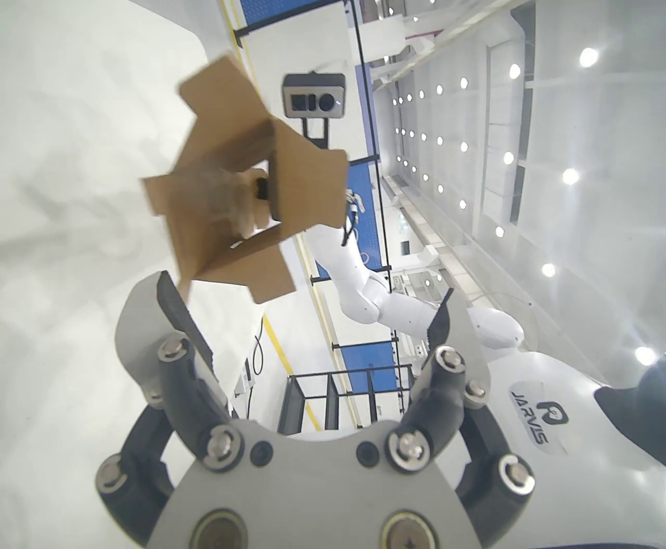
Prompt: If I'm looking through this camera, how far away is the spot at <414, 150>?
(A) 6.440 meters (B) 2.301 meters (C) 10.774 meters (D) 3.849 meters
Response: (A) 6.440 meters

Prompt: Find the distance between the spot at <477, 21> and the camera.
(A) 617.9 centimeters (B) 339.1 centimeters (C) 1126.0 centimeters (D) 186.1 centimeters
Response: (B) 339.1 centimeters

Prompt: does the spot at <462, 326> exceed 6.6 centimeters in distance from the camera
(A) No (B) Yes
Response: (B) Yes

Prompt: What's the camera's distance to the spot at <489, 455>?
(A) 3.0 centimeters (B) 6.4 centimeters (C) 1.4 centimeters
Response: (B) 6.4 centimeters

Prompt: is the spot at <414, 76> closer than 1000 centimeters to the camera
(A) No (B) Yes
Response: (B) Yes

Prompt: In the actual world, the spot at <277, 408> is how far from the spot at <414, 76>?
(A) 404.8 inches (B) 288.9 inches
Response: (B) 288.9 inches

